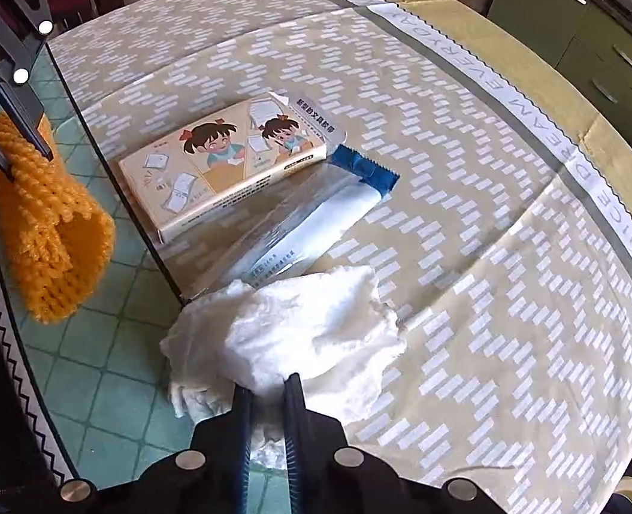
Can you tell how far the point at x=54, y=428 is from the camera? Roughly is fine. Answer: 0.13 meters
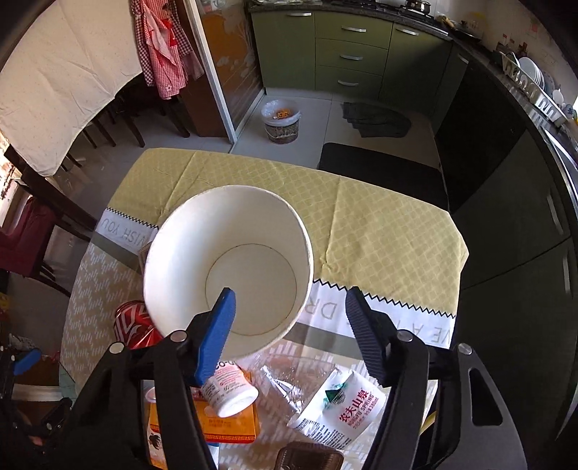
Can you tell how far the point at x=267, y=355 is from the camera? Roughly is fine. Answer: 0.27 meters
